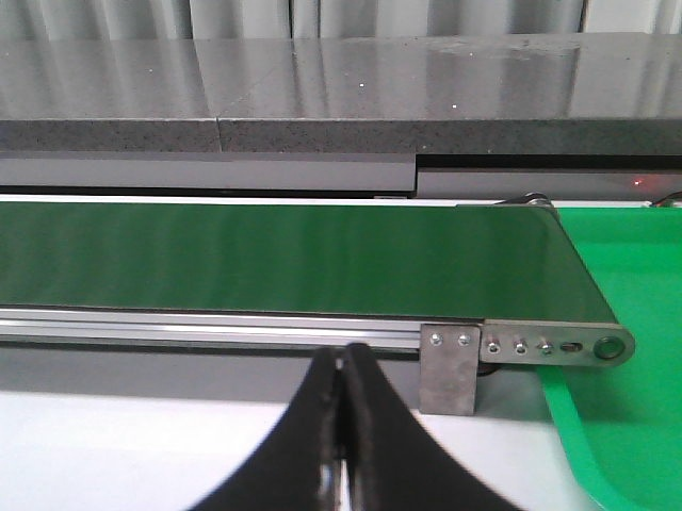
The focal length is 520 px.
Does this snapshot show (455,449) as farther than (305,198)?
No

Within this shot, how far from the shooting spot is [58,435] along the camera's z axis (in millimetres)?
327

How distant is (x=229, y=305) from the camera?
32.2 cm

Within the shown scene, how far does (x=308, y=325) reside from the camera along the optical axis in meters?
0.31

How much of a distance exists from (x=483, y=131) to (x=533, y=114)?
5.8 cm

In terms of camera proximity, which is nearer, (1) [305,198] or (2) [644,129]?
(2) [644,129]

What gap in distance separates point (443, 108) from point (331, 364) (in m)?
0.54

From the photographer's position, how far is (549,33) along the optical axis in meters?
1.12

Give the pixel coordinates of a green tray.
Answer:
[629, 320]

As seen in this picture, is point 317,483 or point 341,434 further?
point 341,434

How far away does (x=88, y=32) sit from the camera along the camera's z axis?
47.49 inches

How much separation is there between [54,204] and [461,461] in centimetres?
38.2

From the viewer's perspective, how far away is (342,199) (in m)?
0.62

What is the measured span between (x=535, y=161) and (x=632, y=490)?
1.266 ft

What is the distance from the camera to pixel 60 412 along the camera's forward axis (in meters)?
0.34

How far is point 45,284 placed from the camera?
1.142ft

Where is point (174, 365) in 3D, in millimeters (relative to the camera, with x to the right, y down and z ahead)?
(-118, 89, 381)

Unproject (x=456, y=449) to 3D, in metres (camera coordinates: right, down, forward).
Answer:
(0.070, 0.122, 0.311)
